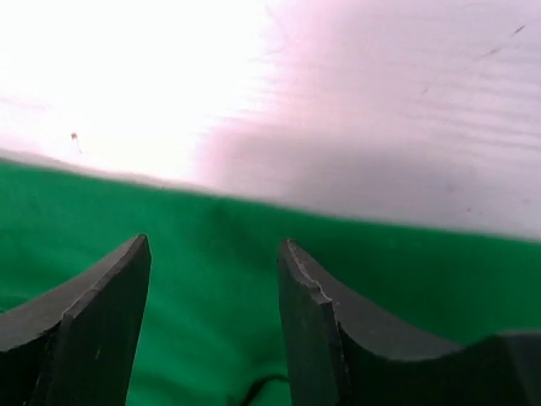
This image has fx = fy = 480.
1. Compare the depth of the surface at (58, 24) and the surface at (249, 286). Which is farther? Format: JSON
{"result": "surface at (58, 24)"}
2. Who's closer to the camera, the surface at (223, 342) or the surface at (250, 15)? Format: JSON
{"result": "surface at (250, 15)"}
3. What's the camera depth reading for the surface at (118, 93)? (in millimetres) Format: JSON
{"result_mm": 197}
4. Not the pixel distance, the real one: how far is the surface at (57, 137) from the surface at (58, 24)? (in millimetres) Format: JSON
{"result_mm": 52}
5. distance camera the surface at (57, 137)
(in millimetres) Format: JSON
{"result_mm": 223}
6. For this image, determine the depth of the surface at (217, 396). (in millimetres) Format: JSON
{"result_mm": 188}
